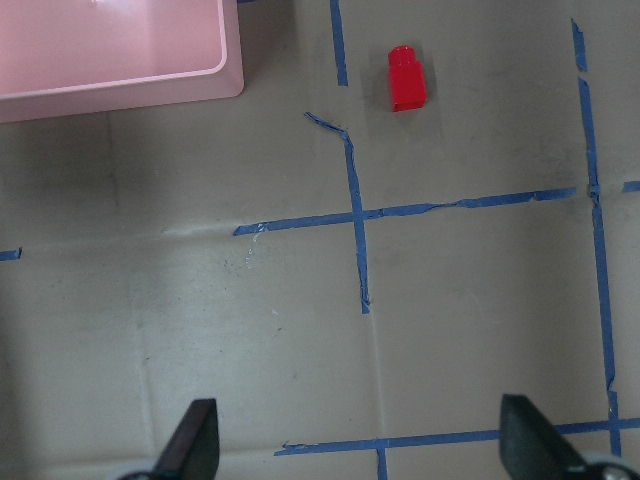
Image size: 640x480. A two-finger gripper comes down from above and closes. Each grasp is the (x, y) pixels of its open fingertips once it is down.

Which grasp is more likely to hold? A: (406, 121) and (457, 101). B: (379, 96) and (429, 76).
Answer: B

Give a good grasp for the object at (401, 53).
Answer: [[376, 85], [429, 75]]

